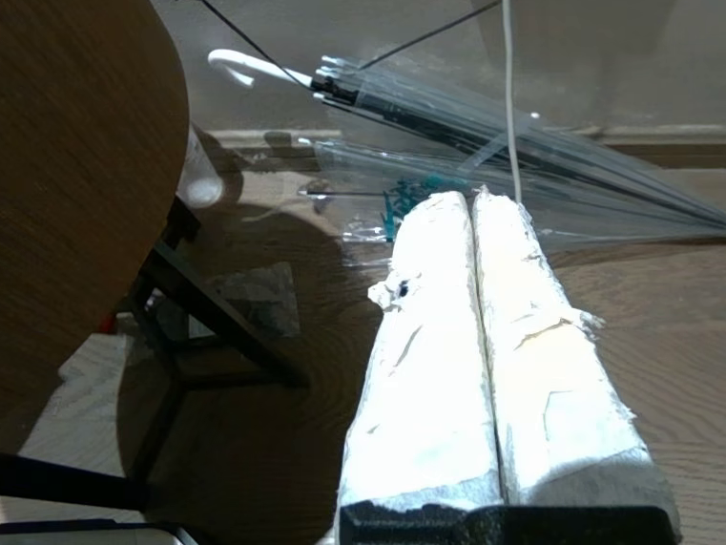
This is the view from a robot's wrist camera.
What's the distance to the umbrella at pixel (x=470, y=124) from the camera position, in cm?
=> approximately 68.9 cm
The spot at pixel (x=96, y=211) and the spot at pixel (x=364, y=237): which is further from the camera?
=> the spot at pixel (x=364, y=237)
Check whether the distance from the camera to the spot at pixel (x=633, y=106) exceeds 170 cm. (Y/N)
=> N
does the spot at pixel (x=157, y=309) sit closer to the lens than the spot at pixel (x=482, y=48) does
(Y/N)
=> N
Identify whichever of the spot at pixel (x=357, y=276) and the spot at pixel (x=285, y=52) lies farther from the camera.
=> the spot at pixel (x=357, y=276)
